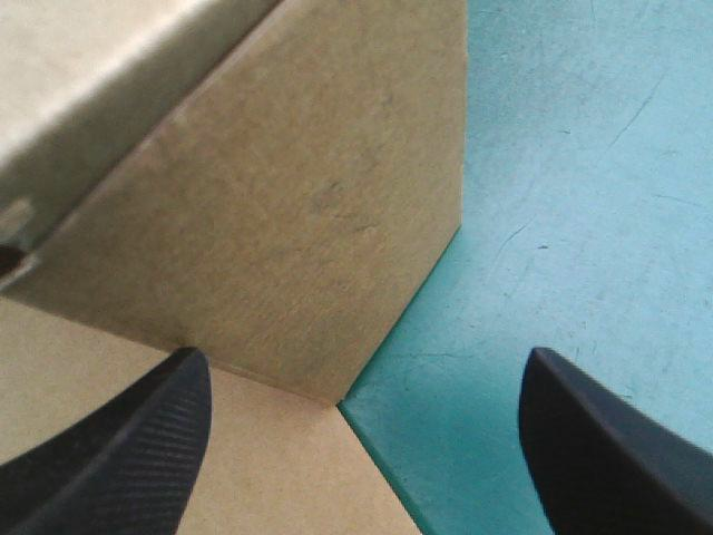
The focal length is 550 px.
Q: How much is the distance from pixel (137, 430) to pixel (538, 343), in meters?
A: 0.187 m.
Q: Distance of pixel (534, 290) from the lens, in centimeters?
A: 24.1 cm.
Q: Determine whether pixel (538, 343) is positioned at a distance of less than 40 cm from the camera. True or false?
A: True.
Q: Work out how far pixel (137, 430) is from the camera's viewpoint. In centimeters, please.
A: 8.7 cm.
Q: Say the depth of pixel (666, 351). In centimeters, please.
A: 22.5 cm.
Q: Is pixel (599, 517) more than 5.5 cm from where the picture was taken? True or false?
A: True.
